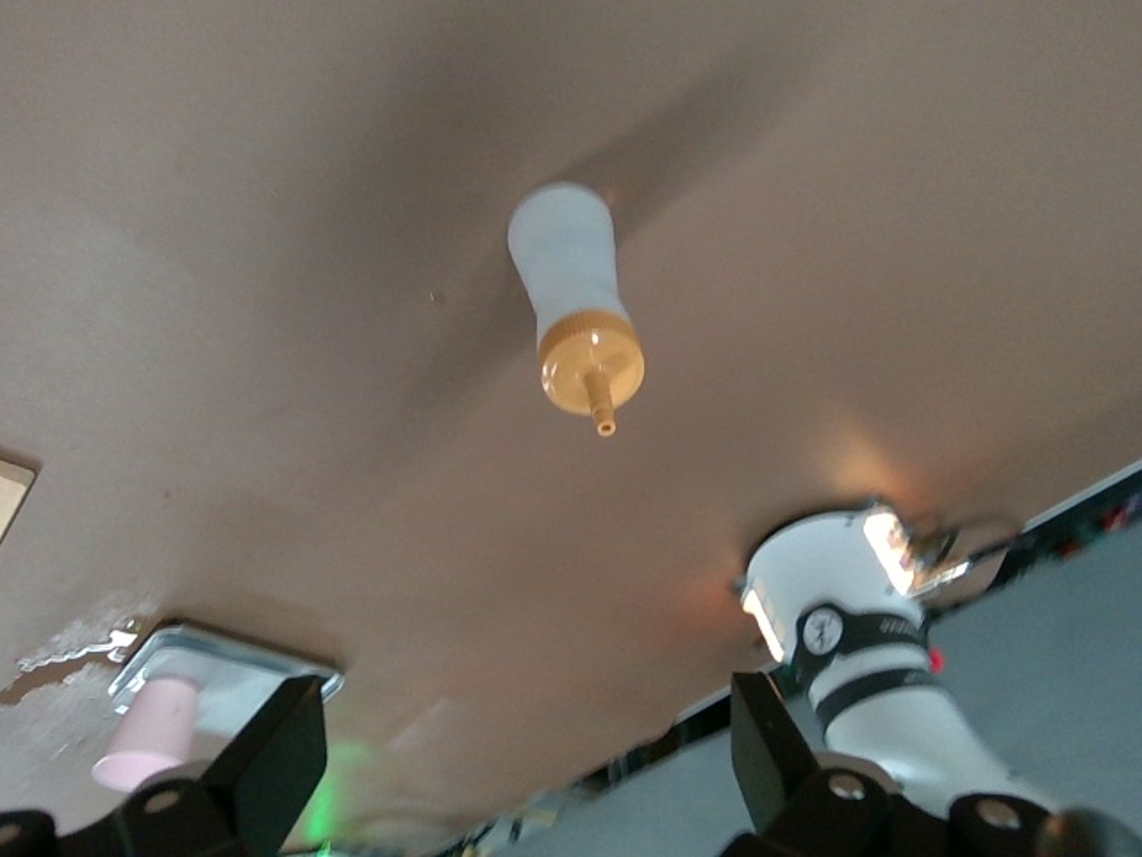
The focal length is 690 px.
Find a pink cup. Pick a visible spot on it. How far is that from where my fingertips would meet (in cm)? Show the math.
Where the fingertips would meet: pixel (529, 683), depth ≈ 16.4 cm
Pink cup: pixel (152, 740), depth ≈ 62.3 cm
Forward = object depth - fingertip depth = 62.3 - 16.4 = 45.9 cm
Right of the fingertips ≈ -37.5 cm
Down from the fingertips ≈ 22.2 cm
Distance = √(forward² + right² + down²) = √(45.9² + (-37.5)² + 22.2²) = 63.3 cm
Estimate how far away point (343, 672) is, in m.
0.80
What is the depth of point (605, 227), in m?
0.43
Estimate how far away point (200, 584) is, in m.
0.66
